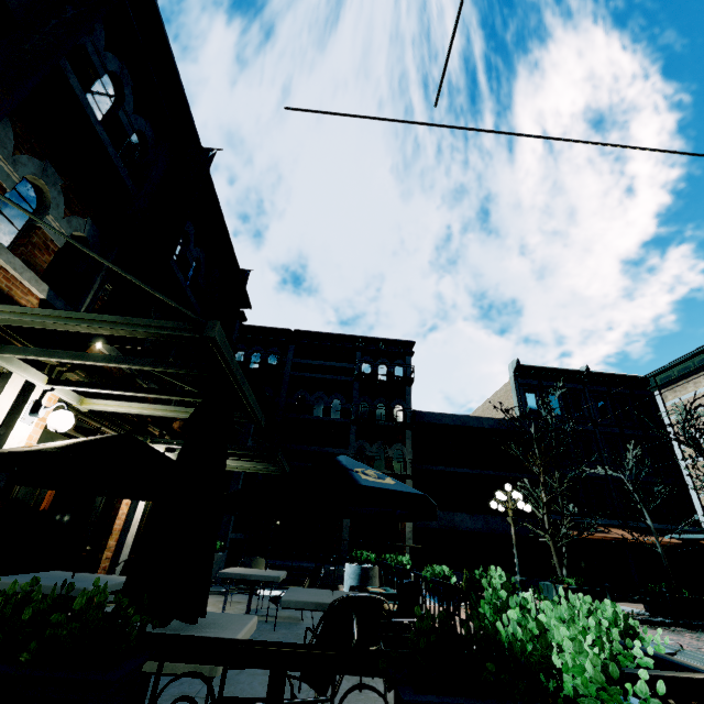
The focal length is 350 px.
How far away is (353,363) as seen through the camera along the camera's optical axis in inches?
820

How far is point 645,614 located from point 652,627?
2.16 m

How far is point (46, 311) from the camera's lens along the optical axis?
3.36 m

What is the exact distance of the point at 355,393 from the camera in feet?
65.0

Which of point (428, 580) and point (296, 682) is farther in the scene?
point (428, 580)

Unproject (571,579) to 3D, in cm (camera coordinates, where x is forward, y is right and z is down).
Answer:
(1207, 753, 779)

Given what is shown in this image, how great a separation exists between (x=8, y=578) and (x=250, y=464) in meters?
5.85

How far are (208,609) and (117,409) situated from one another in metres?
4.76

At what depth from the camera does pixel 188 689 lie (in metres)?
3.59

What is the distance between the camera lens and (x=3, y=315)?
3328 millimetres

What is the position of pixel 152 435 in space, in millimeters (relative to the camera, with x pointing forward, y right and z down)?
(8383, -4755, 1978)

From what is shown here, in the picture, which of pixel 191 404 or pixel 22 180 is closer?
pixel 22 180

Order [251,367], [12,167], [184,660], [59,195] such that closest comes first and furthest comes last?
[184,660] < [12,167] < [59,195] < [251,367]

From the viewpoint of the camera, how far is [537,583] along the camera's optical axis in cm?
1783

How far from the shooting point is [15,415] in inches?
186

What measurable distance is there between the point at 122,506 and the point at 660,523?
27983 millimetres

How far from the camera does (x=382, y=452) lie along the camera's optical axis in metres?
18.7

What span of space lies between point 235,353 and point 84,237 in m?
15.4

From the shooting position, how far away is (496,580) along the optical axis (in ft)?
13.3

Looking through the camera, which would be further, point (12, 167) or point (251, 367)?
point (251, 367)

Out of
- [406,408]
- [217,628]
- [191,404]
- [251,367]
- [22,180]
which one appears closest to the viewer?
[217,628]

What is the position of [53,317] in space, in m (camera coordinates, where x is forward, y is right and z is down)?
(3.35, -2.85, -0.33)

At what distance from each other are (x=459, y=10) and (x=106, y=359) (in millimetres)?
4777
